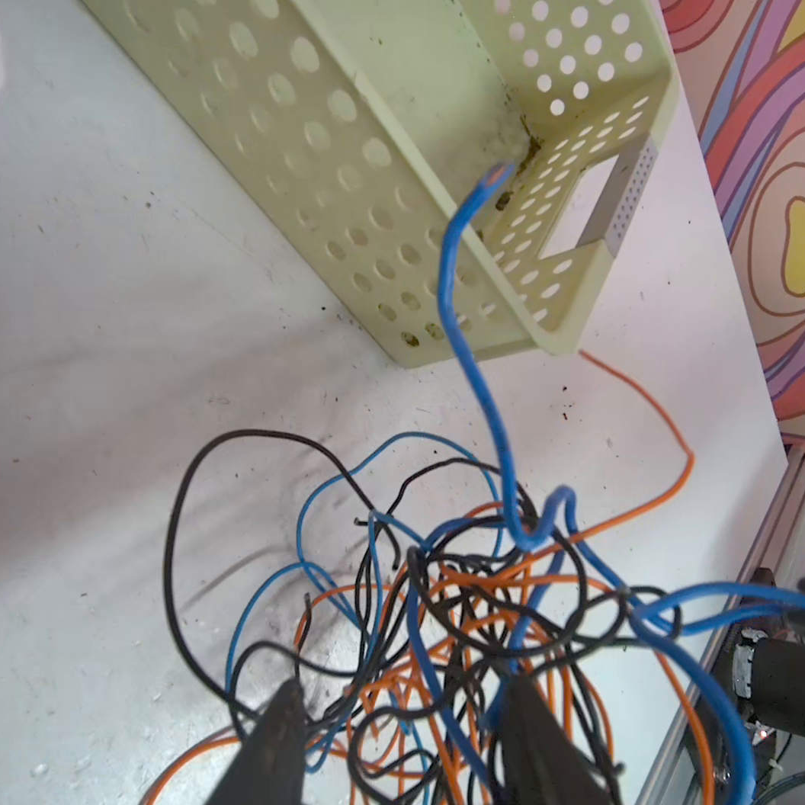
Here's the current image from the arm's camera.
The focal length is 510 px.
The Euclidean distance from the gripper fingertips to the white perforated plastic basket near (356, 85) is 14 cm.
